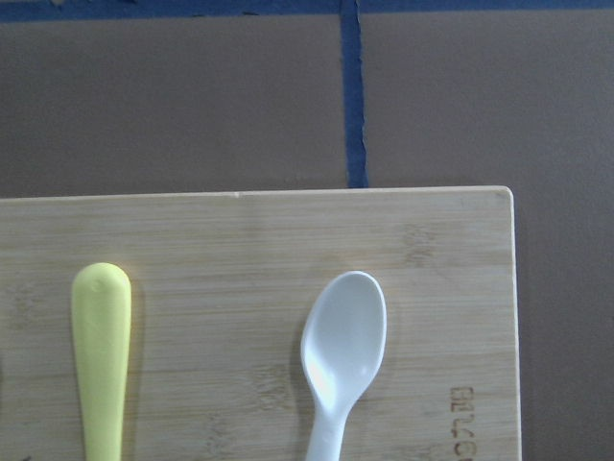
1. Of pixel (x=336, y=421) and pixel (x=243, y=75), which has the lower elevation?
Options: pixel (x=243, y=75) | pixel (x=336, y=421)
pixel (x=243, y=75)
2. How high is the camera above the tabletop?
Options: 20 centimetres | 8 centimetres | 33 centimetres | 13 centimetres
20 centimetres
